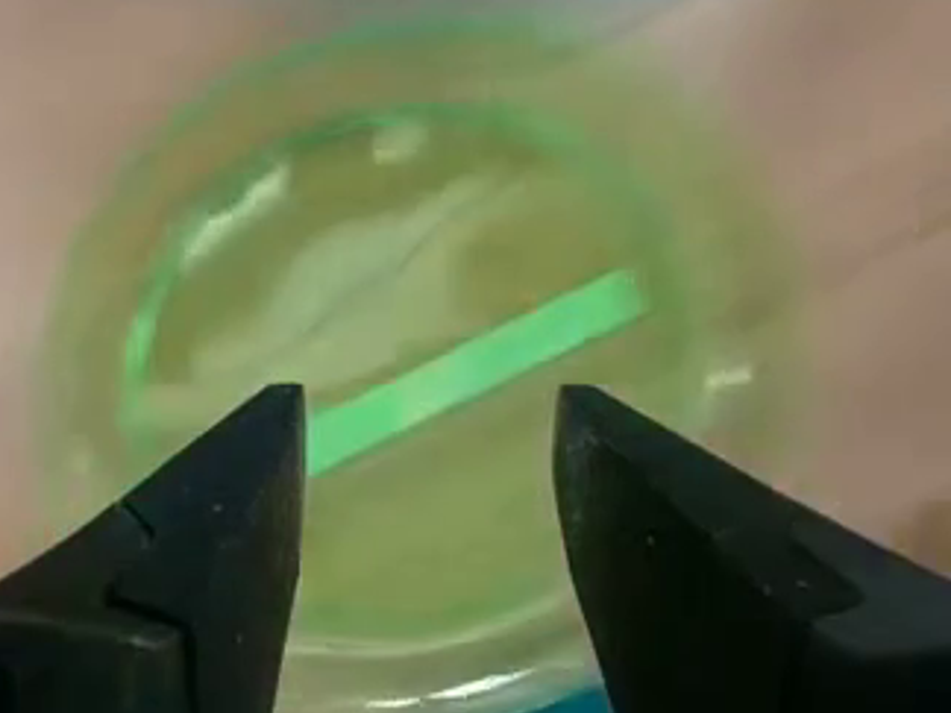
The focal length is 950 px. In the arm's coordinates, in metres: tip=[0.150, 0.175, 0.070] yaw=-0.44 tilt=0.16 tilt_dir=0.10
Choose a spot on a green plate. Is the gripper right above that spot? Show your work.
Green plate: at (409, 341)
Going straight down, the gripper lands at: (349, 251)
Error right in the picture ≈ 0.013 m
Error up in the picture ≈ -0.020 m
Picture right, in the arm's axes = (cos(yaw), sin(yaw)) = (cos(-0.44), sin(-0.44)) = (0.905, -0.426)
Picture up, in the arm's axes = (-sin(yaw), cos(yaw)) = (0.426, 0.905)
Move = error right × picture right + error up × picture up = 0.013 × (0.905, -0.426) + (-0.020) × (0.426, 0.905) = (0.003, -0.024) m
Target = tip + move = (0.150, 0.175) + (0.003, -0.024) = (0.153, 0.151) m
Length of the move = √(0.003² + (-0.024)²) = 0.024 m
Lined up (within 0.02 m)? 0.024 ≥ 0.02, so no
